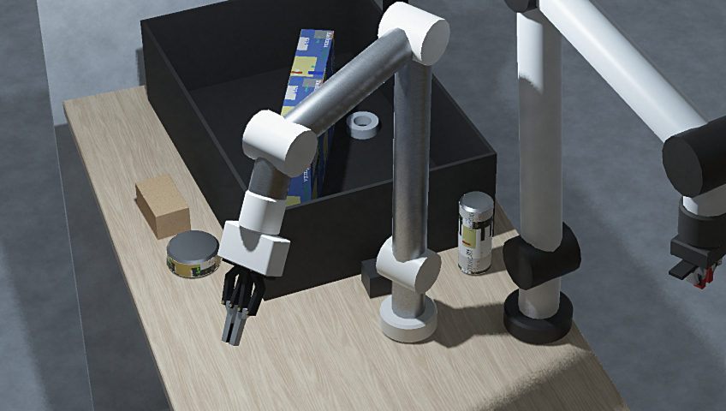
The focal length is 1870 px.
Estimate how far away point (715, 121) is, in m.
2.32
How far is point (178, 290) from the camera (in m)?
2.96
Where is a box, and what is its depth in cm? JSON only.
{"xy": [163, 206], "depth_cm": 304.9}
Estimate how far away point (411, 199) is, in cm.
271.0
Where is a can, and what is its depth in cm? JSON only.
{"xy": [475, 233], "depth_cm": 292.4}
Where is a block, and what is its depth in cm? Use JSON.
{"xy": [374, 280], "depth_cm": 291.9}
